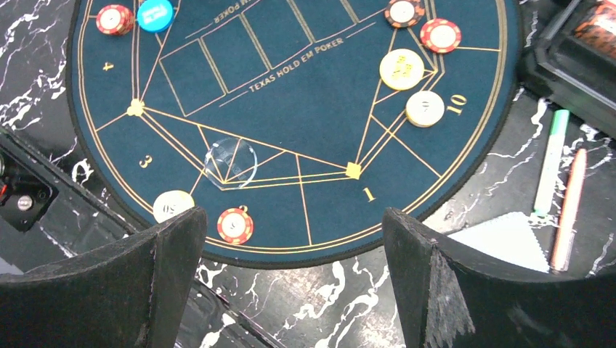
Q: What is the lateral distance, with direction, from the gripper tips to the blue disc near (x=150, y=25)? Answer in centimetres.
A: left 19.6 cm
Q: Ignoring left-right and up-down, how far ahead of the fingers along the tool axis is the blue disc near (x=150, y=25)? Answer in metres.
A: 0.340 m
